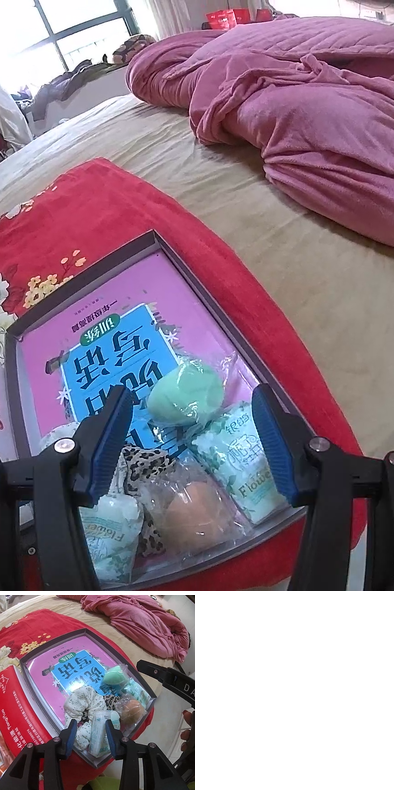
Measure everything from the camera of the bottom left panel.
Please tell me the depth of the grey box located at (56, 641) as seen from the camera.
Approx. 215 mm
pixel (112, 630) further from lens than pixel (111, 741)
Yes
What's the distance from my viewpoint to pixel (70, 651)?
Approx. 230 mm
depth from camera for pixel (113, 622)
Approx. 332 mm
Tell me if pixel (61, 670) is nearer to the camera than 500 mm.
Yes
Estimate depth: pixel (90, 681).
Approx. 212 mm
how far away is pixel (123, 624) from the camera in this shot
Approx. 303 mm
